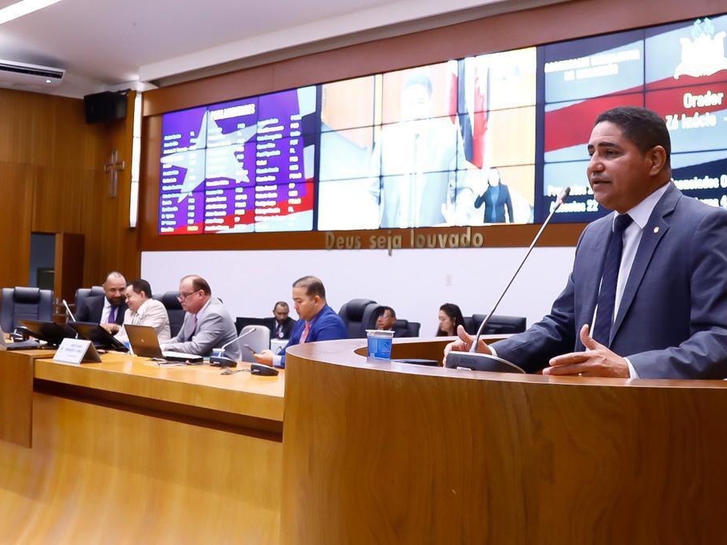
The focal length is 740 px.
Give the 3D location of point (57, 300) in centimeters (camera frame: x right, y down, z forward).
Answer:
(-450, 41, 1080)

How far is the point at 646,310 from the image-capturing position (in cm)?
166

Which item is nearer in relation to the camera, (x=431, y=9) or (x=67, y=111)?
(x=431, y=9)

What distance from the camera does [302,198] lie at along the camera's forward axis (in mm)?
8568

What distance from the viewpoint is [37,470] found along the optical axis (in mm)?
3071

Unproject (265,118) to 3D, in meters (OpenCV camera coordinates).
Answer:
(-1.21, -1.90, 9.09)

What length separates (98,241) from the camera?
11429 mm

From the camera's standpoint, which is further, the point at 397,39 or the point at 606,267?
the point at 397,39

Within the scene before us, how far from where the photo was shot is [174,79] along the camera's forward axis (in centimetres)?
1033

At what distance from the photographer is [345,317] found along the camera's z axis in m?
5.89

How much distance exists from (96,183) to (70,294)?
5.93ft

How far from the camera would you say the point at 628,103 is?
249 inches

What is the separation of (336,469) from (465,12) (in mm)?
6786

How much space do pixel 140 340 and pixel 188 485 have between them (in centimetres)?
122

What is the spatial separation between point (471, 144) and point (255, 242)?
3.10 m

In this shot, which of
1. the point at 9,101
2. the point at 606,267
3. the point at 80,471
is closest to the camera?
the point at 606,267

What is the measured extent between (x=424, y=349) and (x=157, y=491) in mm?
1087

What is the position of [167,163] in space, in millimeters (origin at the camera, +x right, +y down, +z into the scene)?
(-2704, -1501, 10170)

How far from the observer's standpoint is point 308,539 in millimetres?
1532

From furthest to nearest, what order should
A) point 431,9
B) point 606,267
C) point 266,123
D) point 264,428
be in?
1. point 266,123
2. point 431,9
3. point 264,428
4. point 606,267

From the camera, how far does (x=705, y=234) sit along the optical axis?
159cm

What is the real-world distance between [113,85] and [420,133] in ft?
20.0

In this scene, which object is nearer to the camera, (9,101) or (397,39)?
(397,39)
